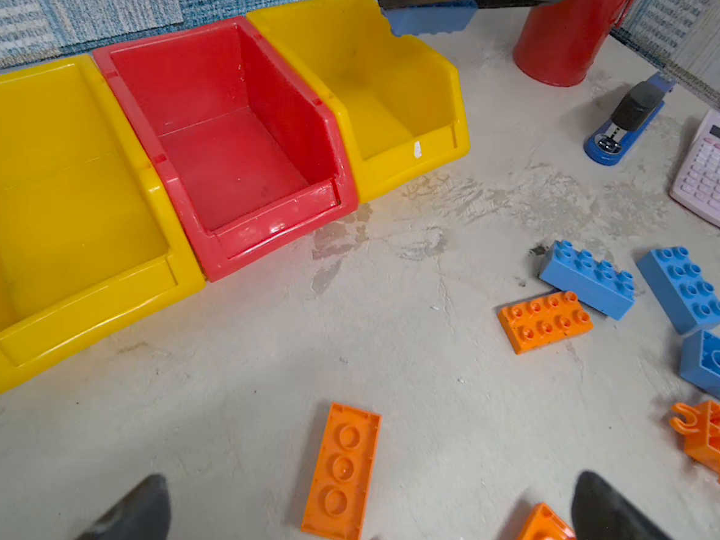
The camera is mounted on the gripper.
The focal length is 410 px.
Input: Someone sharing the camera's viewpoint is told to glance toward the orange brick seen at (546,321). With 12 o'clock straight ahead, should they glance nearer 3 o'clock or 9 o'clock? Format: JSON
Output: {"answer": "3 o'clock"}
Input: Starting from the centre of the picture, which direction leads away from the blue stapler, right or left? Format: JSON
Output: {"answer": "left"}
Input: If a printed copy of the photo were rotated by 180 degrees once, where would the blue stapler be, left or right? Format: JSON
Output: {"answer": "left"}
